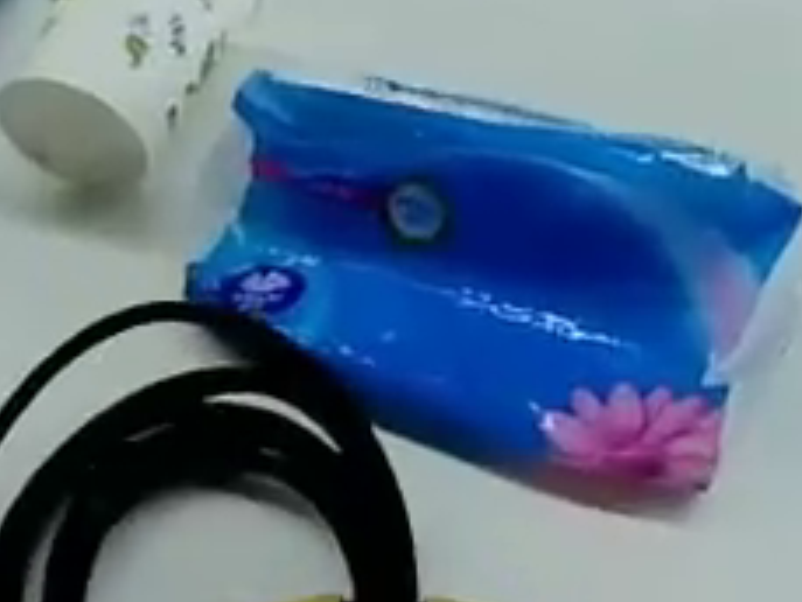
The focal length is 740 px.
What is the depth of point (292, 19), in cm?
26.6
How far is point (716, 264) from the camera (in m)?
0.14
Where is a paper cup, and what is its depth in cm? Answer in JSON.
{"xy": [148, 1], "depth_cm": 19.7}
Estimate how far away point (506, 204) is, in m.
0.16
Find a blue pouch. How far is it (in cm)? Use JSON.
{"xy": [530, 285], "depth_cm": 15.6}
